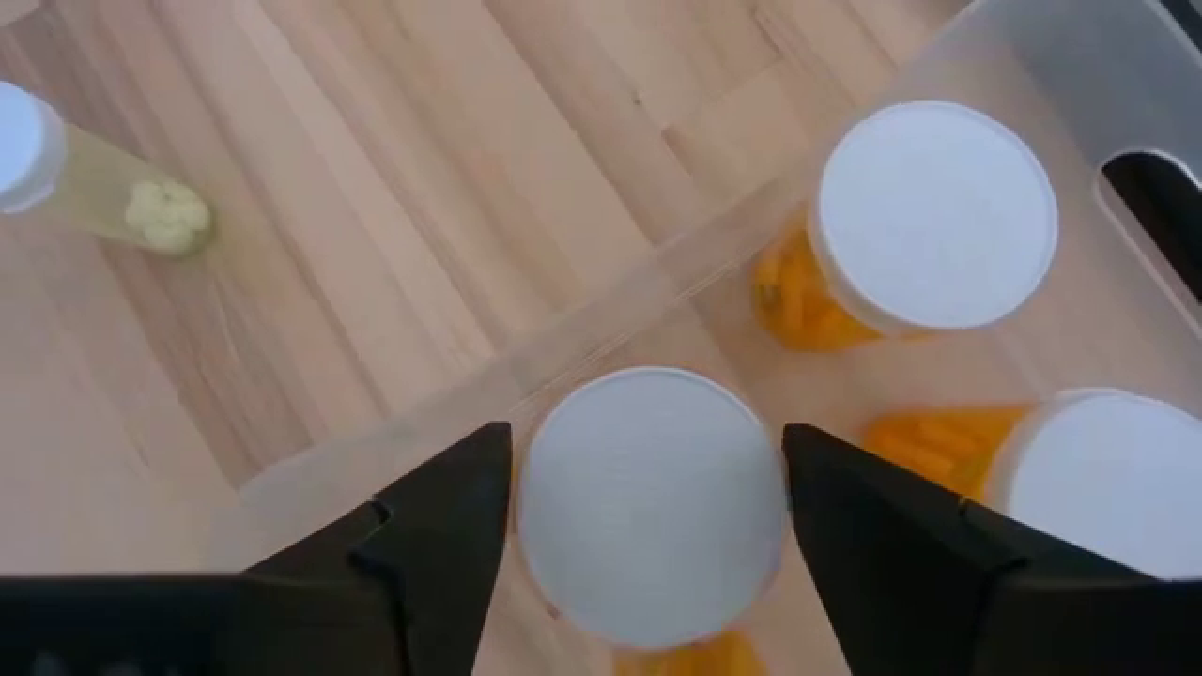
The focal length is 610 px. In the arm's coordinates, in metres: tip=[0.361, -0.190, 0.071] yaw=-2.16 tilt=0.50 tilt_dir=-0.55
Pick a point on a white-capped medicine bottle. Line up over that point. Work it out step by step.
White-capped medicine bottle: pixel (650, 492)
Spot straight below the gripper: (656, 447)
Error right in the picture: about -0.002 m
Error up in the picture: about -0.007 m
Picture right, in the arm's axes = (cos(yaw), sin(yaw)) = (cos(-2.16), sin(-2.16)) = (-0.556, -0.831)
Picture up, in the arm's axes = (-sin(yaw), cos(yaw)) = (0.831, -0.556)
Move = error right * picture right + error up * picture up = -0.002 * (-0.556, -0.831) + (-0.007) * (0.831, -0.556) = (-0.005, 0.006) m
Goal = tip + move = (0.361, -0.190) + (-0.005, 0.006) = (0.356, -0.184) m
Length of the move = sqrt((-0.005)^2 + 0.006^2) = 0.008 m
Lined up before moving (within 0.02 m)? 0.008 < 0.02, so yes
